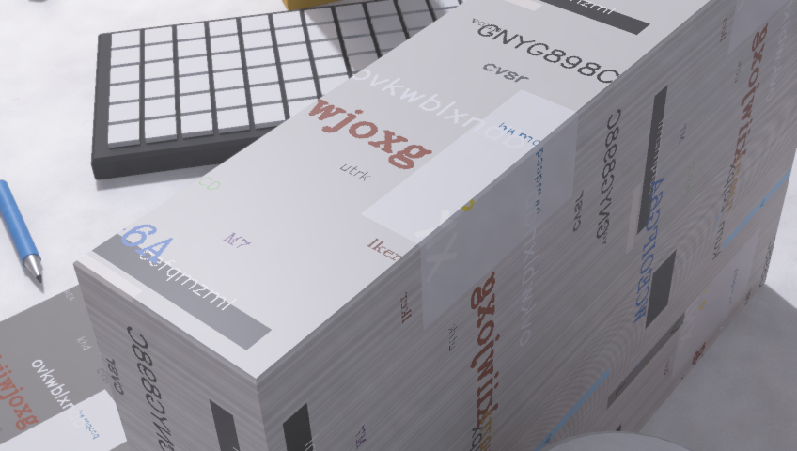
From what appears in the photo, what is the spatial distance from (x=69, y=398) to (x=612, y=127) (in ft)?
0.844

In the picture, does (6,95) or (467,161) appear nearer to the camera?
(467,161)

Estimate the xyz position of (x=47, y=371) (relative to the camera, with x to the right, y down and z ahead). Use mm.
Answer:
(-144, 60, 467)

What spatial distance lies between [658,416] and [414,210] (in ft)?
0.766

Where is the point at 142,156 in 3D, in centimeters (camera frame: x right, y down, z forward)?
(-13.2, -3.6, 58.6)

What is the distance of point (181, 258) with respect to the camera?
0.255 metres

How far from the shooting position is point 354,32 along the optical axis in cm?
66.2

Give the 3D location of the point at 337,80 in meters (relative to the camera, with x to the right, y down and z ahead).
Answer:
(-0.033, -0.080, 0.624)

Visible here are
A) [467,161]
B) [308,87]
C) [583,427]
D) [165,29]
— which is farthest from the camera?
[165,29]

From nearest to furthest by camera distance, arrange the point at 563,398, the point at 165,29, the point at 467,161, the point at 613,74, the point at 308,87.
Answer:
the point at 467,161, the point at 613,74, the point at 563,398, the point at 308,87, the point at 165,29

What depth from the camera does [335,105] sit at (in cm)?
29.8

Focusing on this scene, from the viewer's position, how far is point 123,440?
0.438 m

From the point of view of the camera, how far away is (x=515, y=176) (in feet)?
0.912

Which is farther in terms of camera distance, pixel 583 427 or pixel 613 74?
pixel 583 427

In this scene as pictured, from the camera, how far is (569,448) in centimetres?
31.2

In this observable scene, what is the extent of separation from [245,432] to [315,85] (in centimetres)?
40.2

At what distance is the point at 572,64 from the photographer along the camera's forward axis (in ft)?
1.012

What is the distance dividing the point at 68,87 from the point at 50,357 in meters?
0.235

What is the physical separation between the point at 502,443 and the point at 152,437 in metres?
0.111

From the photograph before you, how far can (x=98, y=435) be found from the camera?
440 millimetres

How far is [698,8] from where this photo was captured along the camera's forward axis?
0.328 m

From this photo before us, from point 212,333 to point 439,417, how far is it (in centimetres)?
8.5
